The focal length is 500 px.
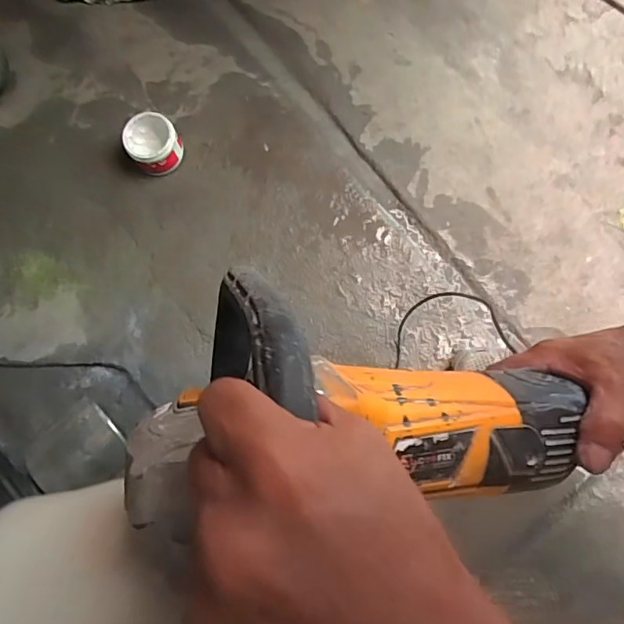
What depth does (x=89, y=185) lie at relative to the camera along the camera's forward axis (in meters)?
1.11

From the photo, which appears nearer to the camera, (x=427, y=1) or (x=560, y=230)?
(x=560, y=230)

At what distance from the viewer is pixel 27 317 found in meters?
1.06

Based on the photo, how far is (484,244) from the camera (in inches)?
42.85

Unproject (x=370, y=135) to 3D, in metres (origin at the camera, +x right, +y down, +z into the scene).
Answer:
(0.136, -0.410, 1.154)

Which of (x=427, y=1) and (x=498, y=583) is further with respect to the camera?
(x=427, y=1)

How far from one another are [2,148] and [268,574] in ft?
4.14

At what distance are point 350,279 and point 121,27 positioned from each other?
85.9cm

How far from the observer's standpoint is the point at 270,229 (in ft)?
3.71

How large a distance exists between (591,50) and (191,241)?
109.4 cm

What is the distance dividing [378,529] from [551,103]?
132.8 centimetres

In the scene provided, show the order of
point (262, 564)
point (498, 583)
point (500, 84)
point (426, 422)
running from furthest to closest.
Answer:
point (500, 84) → point (498, 583) → point (426, 422) → point (262, 564)

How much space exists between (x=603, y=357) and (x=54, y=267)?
106.3cm

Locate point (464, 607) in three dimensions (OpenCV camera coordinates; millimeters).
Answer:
(48, 92, 155)

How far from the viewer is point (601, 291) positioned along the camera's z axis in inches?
41.92

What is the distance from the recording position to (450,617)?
0.15 m

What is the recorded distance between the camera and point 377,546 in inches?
5.82

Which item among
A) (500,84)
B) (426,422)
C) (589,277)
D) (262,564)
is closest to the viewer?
(262,564)

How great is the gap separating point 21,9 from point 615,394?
4.848ft

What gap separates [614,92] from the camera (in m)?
1.21

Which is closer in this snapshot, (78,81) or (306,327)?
(306,327)

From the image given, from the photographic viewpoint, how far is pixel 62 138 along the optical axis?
1.14 meters

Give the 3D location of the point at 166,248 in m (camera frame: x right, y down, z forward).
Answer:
(-0.323, -0.142, 1.104)
